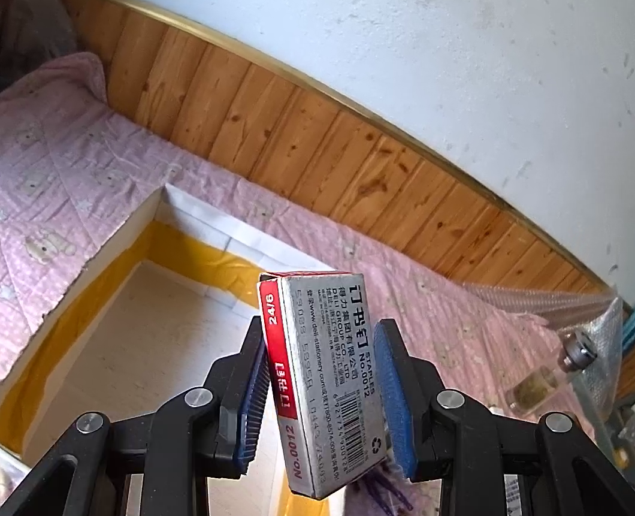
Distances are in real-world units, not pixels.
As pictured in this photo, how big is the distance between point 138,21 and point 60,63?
6.72 inches

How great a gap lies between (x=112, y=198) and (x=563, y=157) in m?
0.86

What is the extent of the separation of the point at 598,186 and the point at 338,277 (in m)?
0.89

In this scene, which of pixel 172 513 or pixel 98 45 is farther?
pixel 98 45

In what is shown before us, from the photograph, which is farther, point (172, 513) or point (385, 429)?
point (385, 429)

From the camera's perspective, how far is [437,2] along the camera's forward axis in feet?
1.66

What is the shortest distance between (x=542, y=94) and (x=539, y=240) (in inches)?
13.70

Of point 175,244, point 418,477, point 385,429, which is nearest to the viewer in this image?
point 418,477

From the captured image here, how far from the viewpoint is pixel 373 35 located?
21.72 inches

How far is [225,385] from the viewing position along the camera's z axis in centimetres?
8.8

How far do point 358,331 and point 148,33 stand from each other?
2.272 ft

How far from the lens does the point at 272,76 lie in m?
0.60

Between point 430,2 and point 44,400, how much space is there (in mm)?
753

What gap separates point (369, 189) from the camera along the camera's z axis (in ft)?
2.36

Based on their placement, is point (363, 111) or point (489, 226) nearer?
point (363, 111)

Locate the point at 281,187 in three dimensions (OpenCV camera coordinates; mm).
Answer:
(-72, -138, 723)

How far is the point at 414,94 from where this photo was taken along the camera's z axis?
2.004ft

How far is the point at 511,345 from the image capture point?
0.76 meters

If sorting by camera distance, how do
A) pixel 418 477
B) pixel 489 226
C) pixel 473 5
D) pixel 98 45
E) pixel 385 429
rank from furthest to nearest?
pixel 489 226 > pixel 98 45 > pixel 473 5 > pixel 385 429 > pixel 418 477

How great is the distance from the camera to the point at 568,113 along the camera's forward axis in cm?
59.8

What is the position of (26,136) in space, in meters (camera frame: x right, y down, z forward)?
(-0.471, -0.185, 0.434)

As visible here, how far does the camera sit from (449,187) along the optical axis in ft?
2.33

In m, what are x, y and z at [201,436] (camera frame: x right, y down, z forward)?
(-0.026, 0.040, 0.073)
